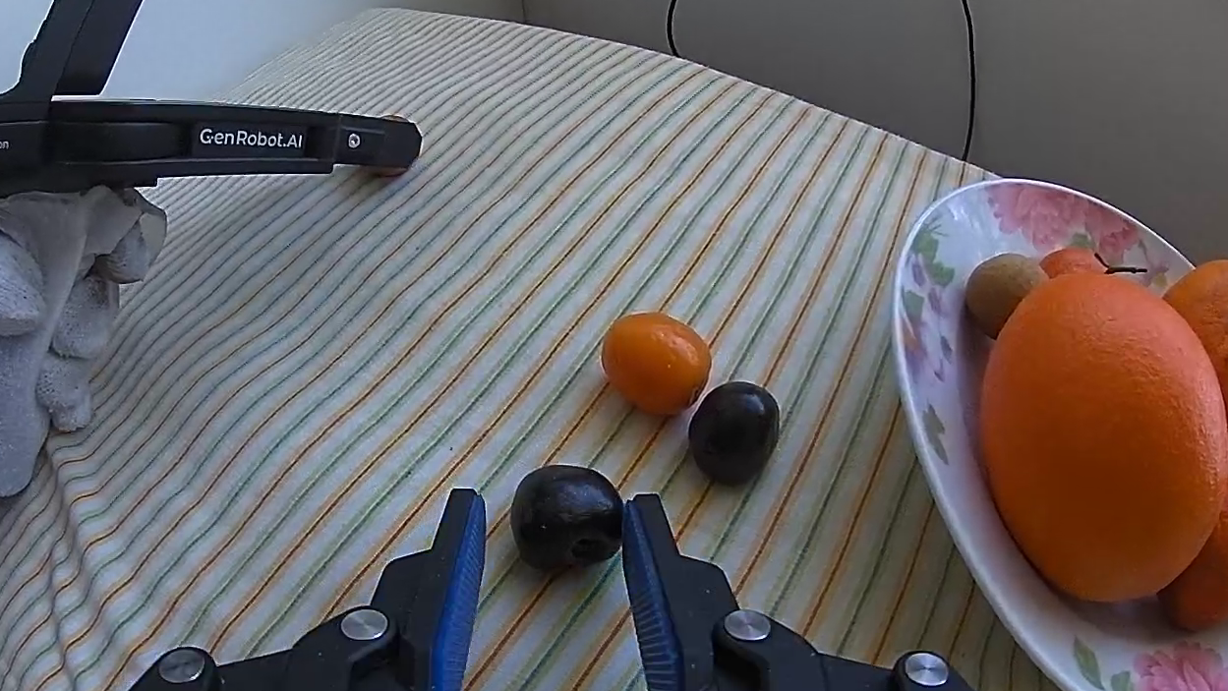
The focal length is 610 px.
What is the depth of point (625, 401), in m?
0.158
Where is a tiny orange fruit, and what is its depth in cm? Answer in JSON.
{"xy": [654, 360], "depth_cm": 14.4}
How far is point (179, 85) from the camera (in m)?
0.320
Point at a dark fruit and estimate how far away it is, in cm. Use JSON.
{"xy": [567, 510], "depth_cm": 12.0}
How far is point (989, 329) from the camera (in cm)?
13.3
